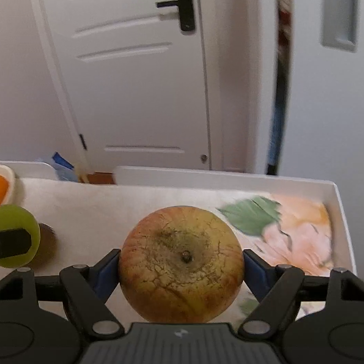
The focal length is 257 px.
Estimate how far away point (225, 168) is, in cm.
137.1
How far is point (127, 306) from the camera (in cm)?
21.9
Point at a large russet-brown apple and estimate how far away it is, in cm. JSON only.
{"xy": [181, 263], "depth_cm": 10.9}
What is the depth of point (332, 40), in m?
0.208
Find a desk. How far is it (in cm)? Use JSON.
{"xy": [94, 201], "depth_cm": 32.4}
